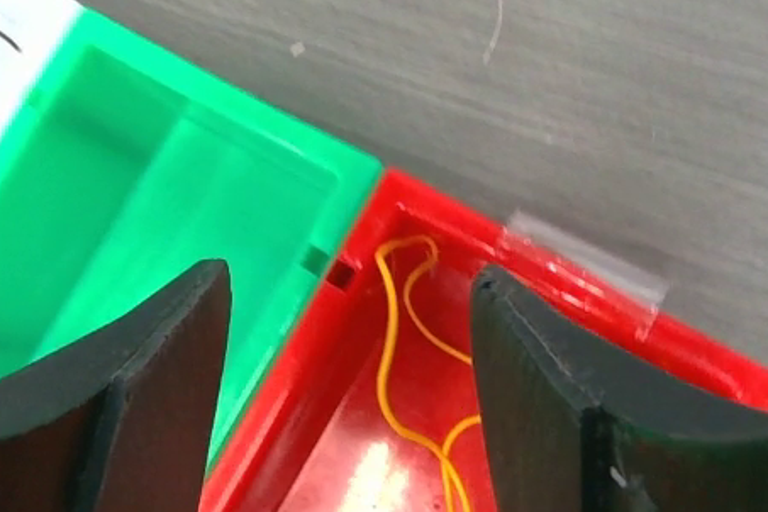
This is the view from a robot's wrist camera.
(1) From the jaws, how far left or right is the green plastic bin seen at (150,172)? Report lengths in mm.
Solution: left by 85
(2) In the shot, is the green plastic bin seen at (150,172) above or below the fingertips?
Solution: above
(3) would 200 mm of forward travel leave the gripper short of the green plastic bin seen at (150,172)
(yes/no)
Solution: no
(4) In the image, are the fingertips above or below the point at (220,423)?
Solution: above
